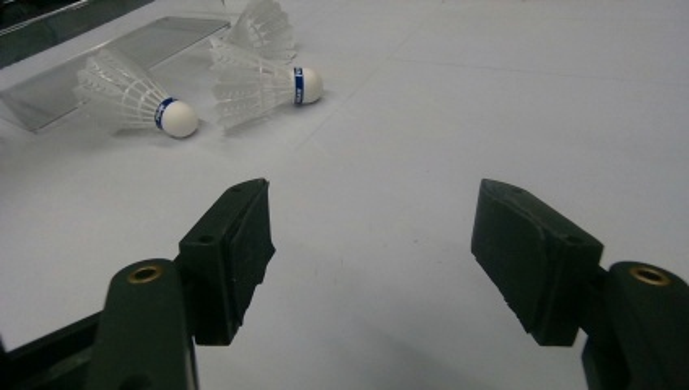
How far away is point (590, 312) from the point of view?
6.7cm

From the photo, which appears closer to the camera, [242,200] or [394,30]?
[242,200]

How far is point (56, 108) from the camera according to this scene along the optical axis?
340mm

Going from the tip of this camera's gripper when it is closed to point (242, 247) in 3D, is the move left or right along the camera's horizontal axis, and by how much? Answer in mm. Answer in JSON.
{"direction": "left", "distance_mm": 31}

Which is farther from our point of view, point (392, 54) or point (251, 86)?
point (392, 54)

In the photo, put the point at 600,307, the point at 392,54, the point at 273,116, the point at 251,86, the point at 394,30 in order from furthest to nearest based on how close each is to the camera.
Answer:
1. the point at 394,30
2. the point at 392,54
3. the point at 273,116
4. the point at 251,86
5. the point at 600,307

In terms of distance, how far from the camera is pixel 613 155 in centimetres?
18.7

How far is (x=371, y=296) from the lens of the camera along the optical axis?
14.8 centimetres

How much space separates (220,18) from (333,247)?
43.3 centimetres

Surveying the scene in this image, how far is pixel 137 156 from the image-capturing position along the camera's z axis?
10.03 inches

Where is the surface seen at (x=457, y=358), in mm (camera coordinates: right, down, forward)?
(40, 58, 125)

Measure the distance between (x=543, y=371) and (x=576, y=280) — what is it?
6.9 centimetres

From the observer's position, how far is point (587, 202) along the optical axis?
16.7cm

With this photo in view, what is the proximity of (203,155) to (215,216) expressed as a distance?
0.18 meters

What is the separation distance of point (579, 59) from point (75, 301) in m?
0.35

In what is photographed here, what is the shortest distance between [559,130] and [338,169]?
13.2 centimetres

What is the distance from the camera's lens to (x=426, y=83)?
0.877 ft

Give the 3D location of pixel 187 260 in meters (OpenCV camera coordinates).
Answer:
(-0.030, 0.013, 0.068)

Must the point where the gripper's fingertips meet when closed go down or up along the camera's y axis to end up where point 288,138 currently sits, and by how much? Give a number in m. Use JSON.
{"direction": "up", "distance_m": 0.045}

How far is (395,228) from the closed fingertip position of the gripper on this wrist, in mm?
62

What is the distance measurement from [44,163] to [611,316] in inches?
13.78

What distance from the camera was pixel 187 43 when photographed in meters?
0.42

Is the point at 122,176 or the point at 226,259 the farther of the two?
the point at 122,176

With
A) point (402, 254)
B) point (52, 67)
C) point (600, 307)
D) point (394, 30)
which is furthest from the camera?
point (52, 67)

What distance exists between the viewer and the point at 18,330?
0.16 m

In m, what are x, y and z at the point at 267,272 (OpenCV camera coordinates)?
(-0.036, 0.036, 0.164)

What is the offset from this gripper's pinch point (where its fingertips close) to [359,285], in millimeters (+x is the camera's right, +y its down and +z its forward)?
(-2, 32, 40)
